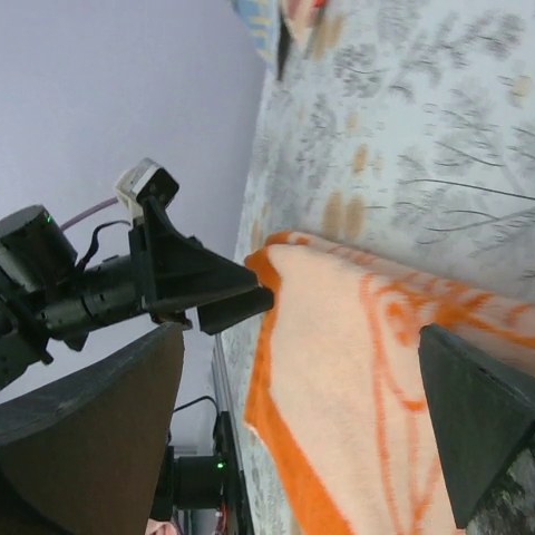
Along the gripper's pointing direction, the orange towel located at (336, 404) lies ahead of the fingertips by 32 millimetres.
The left/right displacement of the orange towel located at (336, 404) relative to the tool tip is 19 millimetres right.
